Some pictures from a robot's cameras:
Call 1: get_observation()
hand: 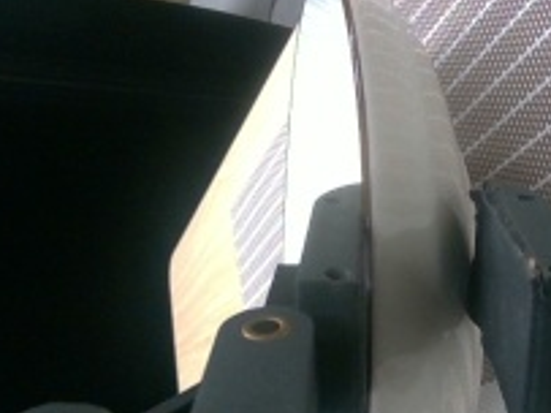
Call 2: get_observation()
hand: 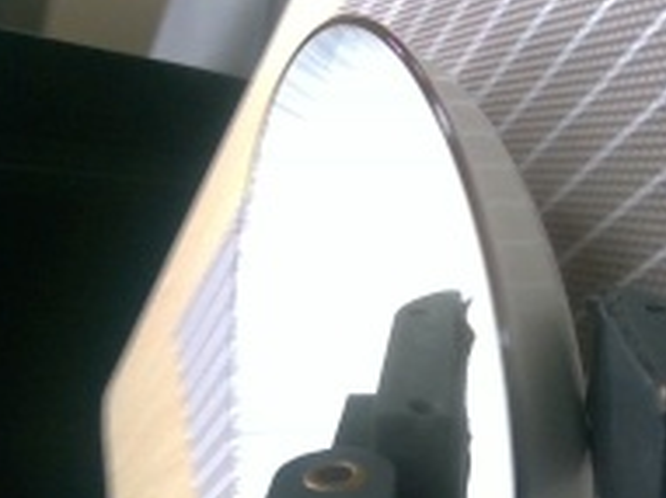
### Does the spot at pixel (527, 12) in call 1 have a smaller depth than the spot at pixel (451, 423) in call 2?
No

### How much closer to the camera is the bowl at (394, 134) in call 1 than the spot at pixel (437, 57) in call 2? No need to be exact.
11 cm

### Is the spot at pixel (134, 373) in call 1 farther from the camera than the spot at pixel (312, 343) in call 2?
Yes

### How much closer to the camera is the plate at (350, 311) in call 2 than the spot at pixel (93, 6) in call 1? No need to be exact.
118 cm

